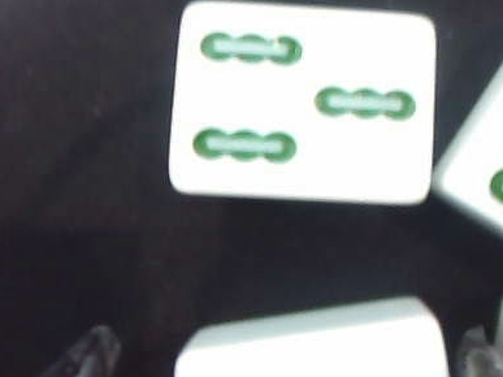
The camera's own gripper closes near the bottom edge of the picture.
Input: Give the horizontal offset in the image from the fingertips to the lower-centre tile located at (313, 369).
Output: Right: 0.005 meters.
